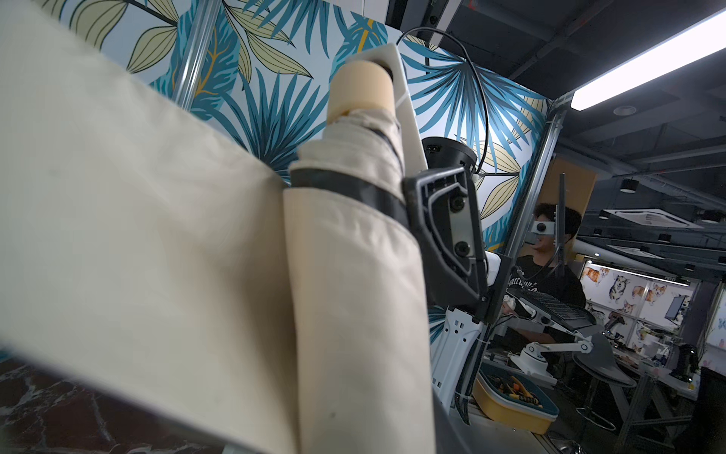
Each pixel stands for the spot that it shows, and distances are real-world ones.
Prompt: Pixel (x=128, y=53) and pixel (x=470, y=336): distance? Use a full sentence.
Response: The actual distance between pixel (x=128, y=53) and pixel (x=470, y=336) is close to 0.883 m.

Prompt: Camera-to-pixel (x=128, y=53) range? Tell me briefly.
Response: In camera coordinates, pixel (x=128, y=53) has a depth of 0.543 m.

Prompt: pixel (x=497, y=220) or pixel (x=470, y=336) nearer to camera
Use a full sentence.
Response: In this photo, of pixel (x=497, y=220) and pixel (x=470, y=336), the one closer to the camera is pixel (x=470, y=336).

Prompt: Which is the closer of the two, pixel (x=604, y=79) or pixel (x=506, y=271)? Use a full sentence.
Response: Of pixel (x=506, y=271) and pixel (x=604, y=79), the one nearer the lens is pixel (x=506, y=271).

Prompt: camera to pixel (x=549, y=382) distance pls
Tell me briefly.
Response: The camera is separated from pixel (x=549, y=382) by 1.152 m.

Prompt: What's the depth to pixel (x=119, y=38)? Tell me briefly.
Response: The camera is separated from pixel (x=119, y=38) by 0.516 m.

